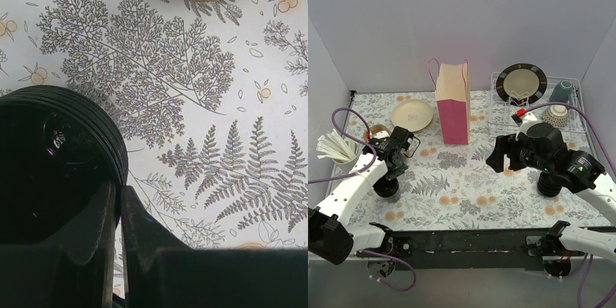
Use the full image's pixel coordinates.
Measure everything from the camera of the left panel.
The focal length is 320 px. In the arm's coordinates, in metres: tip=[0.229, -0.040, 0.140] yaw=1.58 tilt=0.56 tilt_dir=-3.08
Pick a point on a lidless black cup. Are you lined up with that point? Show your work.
Lidless black cup: pixel (25, 171)
Going straight down, the gripper lands at: (125, 127)
Error right in the picture ≈ -0.063 m
Error up in the picture ≈ -0.012 m
Picture right, in the arm's axes = (cos(yaw), sin(yaw)) = (cos(1.58), sin(1.58)) = (-0.009, 1.000)
Picture up, in the arm's axes = (-sin(yaw), cos(yaw)) = (-1.000, -0.009)
Move = error right * picture right + error up * picture up = -0.063 * (-0.009, 1.000) + (-0.012) * (-1.000, -0.009) = (0.013, -0.063) m
Target = tip + move = (0.229, -0.040) + (0.013, -0.063) = (0.242, -0.103) m
Length of the move = sqrt(0.013^2 + (-0.063)^2) = 0.064 m
Lined up (within 0.02 m)? 0.064 >= 0.02, so no
